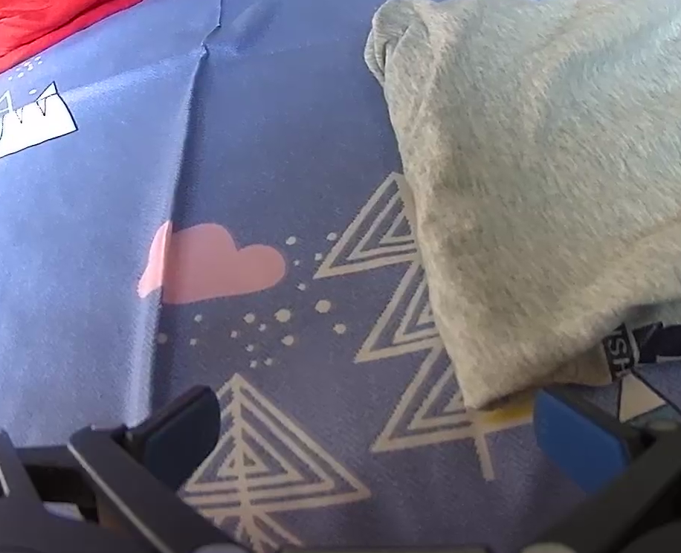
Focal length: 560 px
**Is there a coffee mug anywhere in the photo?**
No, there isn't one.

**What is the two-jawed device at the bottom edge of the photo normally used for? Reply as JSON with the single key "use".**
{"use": "gripping and picking up objects"}

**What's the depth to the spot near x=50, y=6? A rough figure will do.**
17 inches.

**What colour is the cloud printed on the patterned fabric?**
Pink

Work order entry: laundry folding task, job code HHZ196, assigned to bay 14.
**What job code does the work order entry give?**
HHZ196

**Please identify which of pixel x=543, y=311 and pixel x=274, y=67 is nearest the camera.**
Pixel x=543, y=311.

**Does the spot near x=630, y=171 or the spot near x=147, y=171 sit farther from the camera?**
The spot near x=147, y=171.

